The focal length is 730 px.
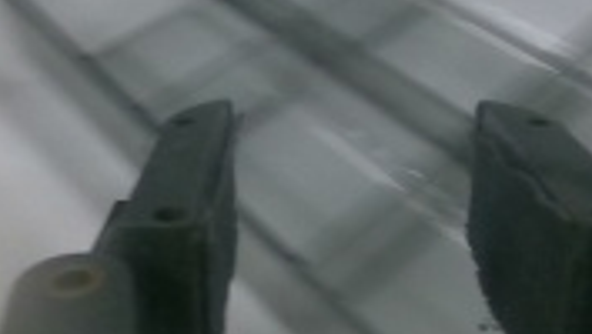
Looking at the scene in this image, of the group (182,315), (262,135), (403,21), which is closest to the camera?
(182,315)

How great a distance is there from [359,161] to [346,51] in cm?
4.4

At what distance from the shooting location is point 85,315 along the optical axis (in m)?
0.065

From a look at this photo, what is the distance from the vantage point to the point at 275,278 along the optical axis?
0.560 ft

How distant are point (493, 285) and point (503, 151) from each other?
16 mm

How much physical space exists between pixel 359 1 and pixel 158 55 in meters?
0.067

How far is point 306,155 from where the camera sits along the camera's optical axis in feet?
0.637

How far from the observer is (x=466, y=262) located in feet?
0.551

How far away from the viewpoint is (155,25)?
0.782 feet

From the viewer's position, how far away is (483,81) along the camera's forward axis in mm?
206

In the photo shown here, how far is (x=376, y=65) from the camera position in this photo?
0.214 metres

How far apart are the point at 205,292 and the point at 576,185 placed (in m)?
0.040

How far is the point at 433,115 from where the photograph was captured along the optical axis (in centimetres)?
19.9

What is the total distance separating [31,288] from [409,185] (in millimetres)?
126

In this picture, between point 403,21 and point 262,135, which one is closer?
point 262,135

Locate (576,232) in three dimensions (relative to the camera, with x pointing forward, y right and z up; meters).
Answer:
(0.069, 0.026, -0.006)

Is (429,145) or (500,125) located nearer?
(500,125)

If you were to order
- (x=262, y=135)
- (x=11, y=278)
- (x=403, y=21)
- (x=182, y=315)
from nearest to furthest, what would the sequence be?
1. (x=182, y=315)
2. (x=11, y=278)
3. (x=262, y=135)
4. (x=403, y=21)

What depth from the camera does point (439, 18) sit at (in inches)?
8.90

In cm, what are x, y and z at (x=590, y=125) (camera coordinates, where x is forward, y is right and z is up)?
(19.2, 7.8, 1.1)

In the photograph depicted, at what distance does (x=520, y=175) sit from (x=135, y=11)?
190mm

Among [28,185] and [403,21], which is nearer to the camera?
[28,185]

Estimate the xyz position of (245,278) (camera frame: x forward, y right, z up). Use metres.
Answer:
(0.172, -0.012, -0.026)
